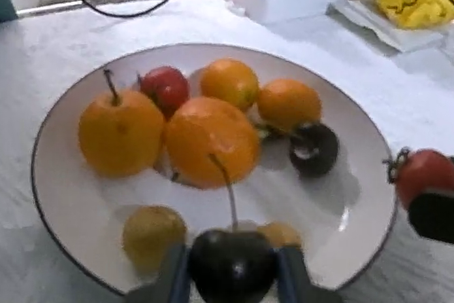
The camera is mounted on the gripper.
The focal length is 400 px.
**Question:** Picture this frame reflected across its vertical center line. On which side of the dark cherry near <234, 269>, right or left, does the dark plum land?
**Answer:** left

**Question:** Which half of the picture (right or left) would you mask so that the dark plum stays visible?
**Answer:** left

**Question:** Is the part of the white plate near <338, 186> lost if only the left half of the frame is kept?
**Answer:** yes

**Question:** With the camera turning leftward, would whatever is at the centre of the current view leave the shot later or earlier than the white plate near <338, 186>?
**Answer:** later

